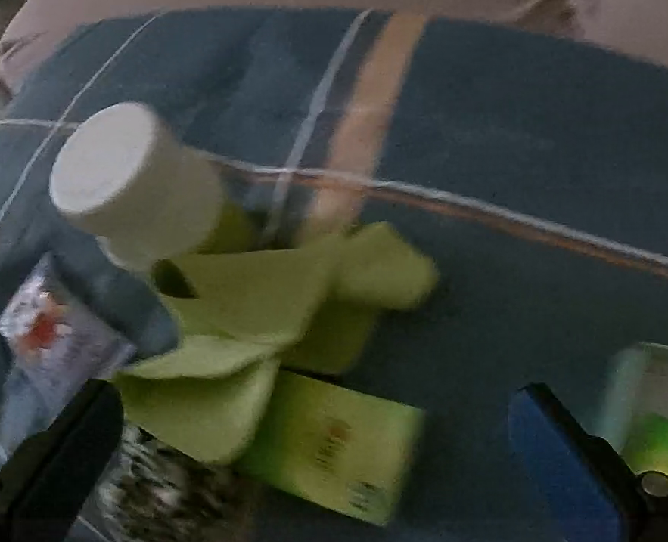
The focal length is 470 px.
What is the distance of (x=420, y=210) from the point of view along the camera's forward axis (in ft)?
0.691

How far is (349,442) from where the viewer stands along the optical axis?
0.519 ft

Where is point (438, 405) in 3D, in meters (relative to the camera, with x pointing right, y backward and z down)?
(0.042, -0.177, 0.054)

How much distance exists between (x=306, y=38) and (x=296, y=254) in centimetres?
18.0

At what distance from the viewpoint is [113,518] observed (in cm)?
15.6

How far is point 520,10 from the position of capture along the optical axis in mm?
299

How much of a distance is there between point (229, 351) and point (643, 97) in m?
0.262

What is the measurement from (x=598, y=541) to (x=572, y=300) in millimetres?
134

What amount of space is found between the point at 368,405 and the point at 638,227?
15.0cm

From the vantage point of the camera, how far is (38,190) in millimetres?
262

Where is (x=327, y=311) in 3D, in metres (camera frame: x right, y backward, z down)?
(-0.003, -0.186, 0.016)

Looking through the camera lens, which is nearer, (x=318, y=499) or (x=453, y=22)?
(x=318, y=499)

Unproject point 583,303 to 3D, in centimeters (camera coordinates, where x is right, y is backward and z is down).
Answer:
(10.7, -17.8, 1.5)

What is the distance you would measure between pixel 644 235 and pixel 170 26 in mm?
368

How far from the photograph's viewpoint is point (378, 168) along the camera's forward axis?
224 mm

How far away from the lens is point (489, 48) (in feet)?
0.819

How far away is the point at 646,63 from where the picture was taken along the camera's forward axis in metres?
0.228

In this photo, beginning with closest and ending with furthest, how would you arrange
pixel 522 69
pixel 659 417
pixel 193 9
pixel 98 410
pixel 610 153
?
pixel 98 410, pixel 659 417, pixel 610 153, pixel 522 69, pixel 193 9

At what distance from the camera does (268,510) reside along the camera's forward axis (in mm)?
173

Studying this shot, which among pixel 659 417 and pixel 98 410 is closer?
pixel 98 410

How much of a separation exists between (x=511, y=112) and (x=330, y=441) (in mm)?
185

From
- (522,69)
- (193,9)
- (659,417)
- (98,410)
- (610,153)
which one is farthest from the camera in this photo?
(193,9)

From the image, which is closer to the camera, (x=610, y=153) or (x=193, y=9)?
(x=610, y=153)
